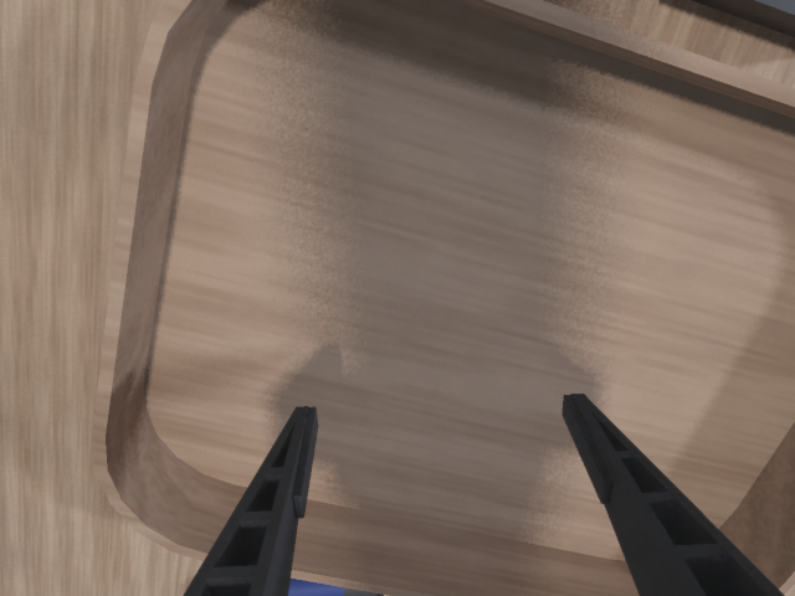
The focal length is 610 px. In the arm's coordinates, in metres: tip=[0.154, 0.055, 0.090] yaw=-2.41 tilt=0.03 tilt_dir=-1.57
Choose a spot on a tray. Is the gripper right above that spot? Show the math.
Tray: pixel (447, 287)
Where the gripper would land: (421, 311)
Gap right in the image ~ 0.009 m
Gap up in the image ~ 0.008 m
Image right, in the arm's axes = (cos(yaw), sin(yaw)) = (cos(-2.41), sin(-2.41)) = (-0.744, -0.668)
Image up, in the arm's axes = (-sin(yaw), cos(yaw)) = (0.668, -0.744)
Move = gap right * image right + gap up * image up = 0.009 * (-0.744, -0.668) + 0.008 * (0.668, -0.744) = (-0.001, -0.012) m
New position = tip + move = (0.154, 0.055) + (-0.001, -0.012) = (0.153, 0.043) m
Length of the move = sqrt((-0.001)**2 + (-0.012)**2) = 0.012 m
Lined up (within 0.02 m)? 0.012 < 0.02, so yes
